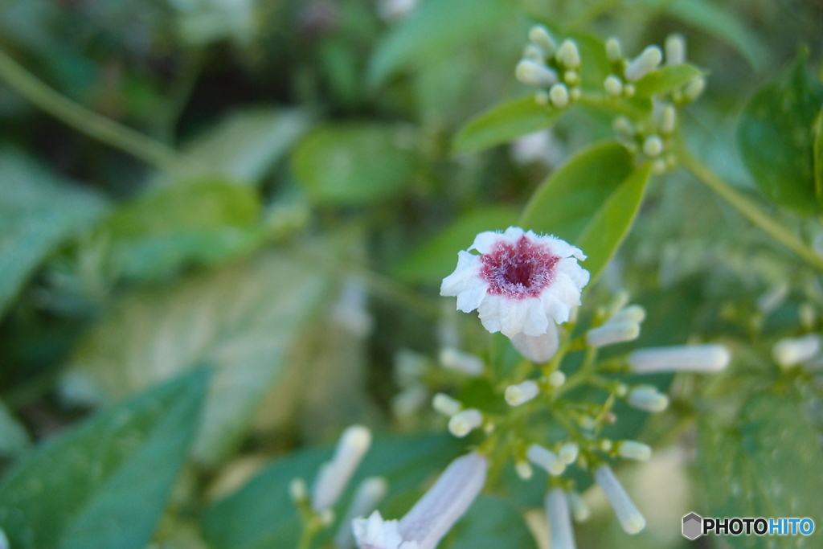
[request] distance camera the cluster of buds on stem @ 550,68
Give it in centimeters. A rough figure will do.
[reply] 7 centimeters
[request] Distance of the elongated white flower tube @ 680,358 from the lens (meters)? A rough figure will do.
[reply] 0.07 meters
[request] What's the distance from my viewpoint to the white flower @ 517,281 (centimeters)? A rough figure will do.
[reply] 6 centimeters
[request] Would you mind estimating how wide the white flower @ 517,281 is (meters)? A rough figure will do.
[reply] 0.01 meters
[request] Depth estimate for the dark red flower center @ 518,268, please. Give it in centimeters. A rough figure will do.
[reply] 6 centimeters
